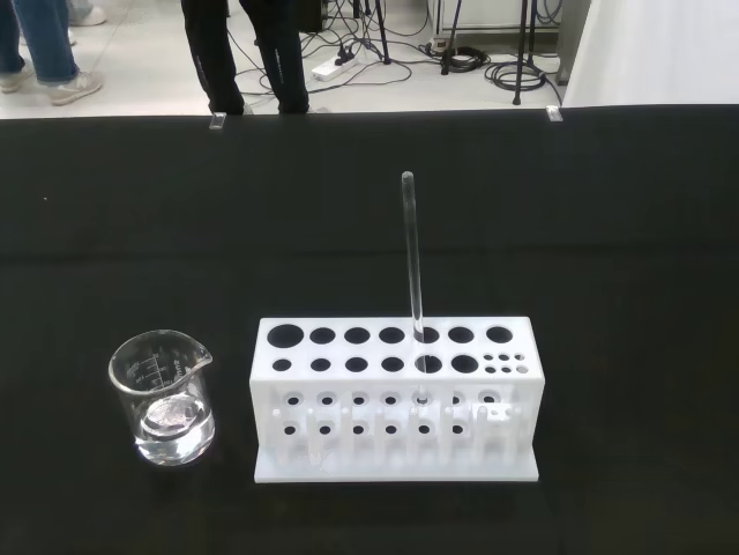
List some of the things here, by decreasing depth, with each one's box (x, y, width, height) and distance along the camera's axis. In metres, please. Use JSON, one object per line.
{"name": "white power strip", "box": [312, 57, 45, 25], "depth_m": 2.853}
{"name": "glass beaker", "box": [109, 331, 106, 135], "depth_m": 0.595}
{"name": "white test tube rack", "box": [251, 317, 293, 165], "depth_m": 0.556}
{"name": "glass stirring rod", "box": [402, 171, 25, 234], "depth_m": 0.467}

